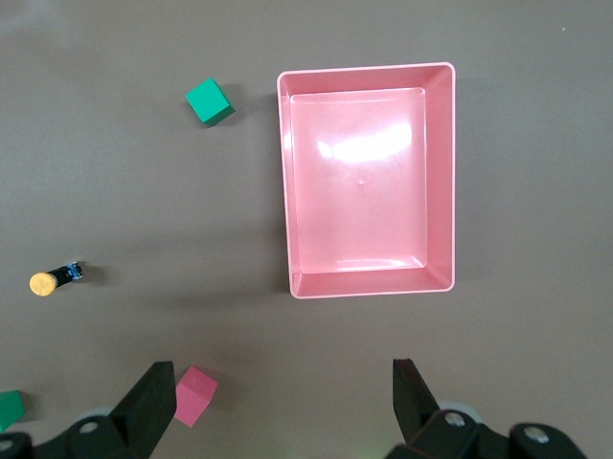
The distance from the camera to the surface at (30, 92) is 23.5 in.
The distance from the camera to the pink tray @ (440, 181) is 22.2 in.
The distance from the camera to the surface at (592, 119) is 23.3 in.
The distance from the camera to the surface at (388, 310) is 25.6 in.
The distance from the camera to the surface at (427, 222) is 24.5 in.
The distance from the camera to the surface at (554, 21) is 22.4 in.
